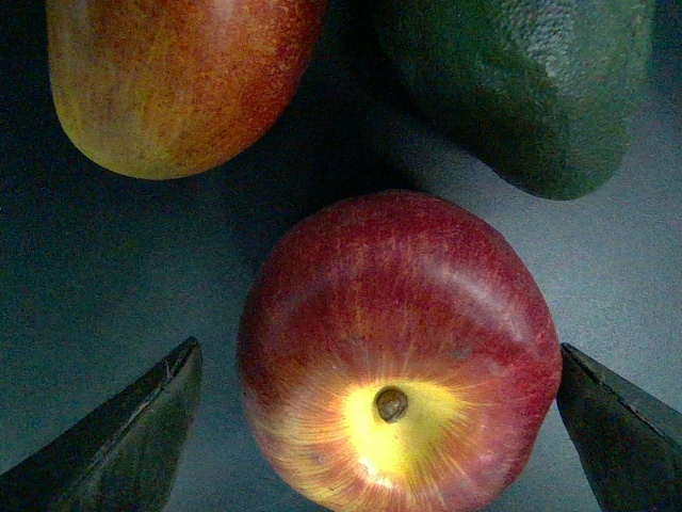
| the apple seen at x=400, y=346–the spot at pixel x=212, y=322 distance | 9 centimeters |
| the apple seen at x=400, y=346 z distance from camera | 8 centimeters |
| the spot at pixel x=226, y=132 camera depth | 9 centimeters |
